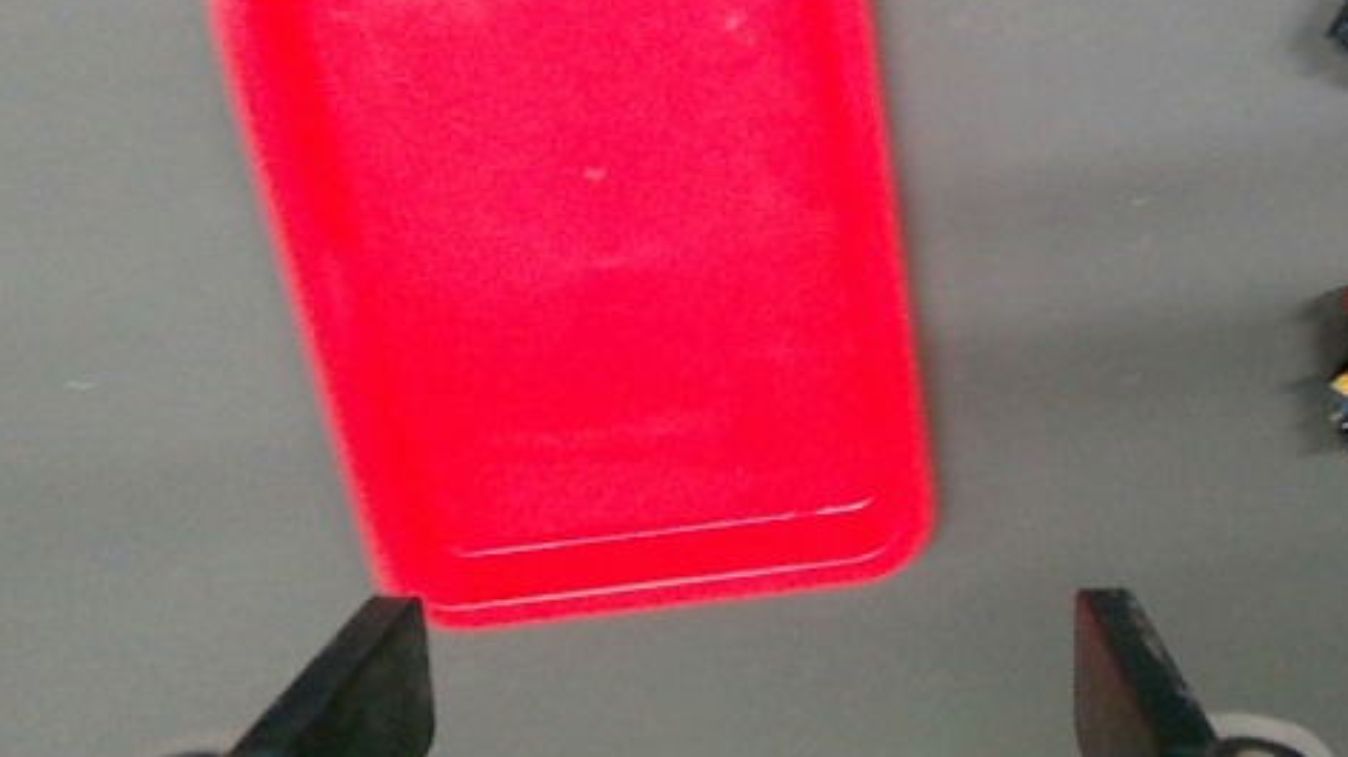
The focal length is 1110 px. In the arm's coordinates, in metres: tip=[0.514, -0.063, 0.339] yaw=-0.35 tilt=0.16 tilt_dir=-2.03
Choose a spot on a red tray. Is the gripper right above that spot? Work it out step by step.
Red tray: at (566, 135)
Going straight down, the gripper lands at: (815, 194)
Offset right in the picture ≈ -0.110 m
Offset up in the picture ≈ 0.029 m
Picture right, in the arm's axes = (cos(yaw), sin(yaw)) = (cos(-0.35), sin(-0.35)) = (0.939, -0.343)
Picture up, in the arm's axes = (-sin(yaw), cos(yaw)) = (0.343, 0.939)
Move = offset right · picture right + offset up · picture up = -0.110 · (0.939, -0.343) + 0.029 · (0.343, 0.939) = (-0.093, 0.065) m
Goal = tip + move = (0.514, -0.063) + (-0.093, 0.065) = (0.421, 0.002) m
Distance to move = √((-0.093)² + 0.065²) = 0.113 m
Lined up (within 0.02 m)? 0.113 ≥ 0.02, so no
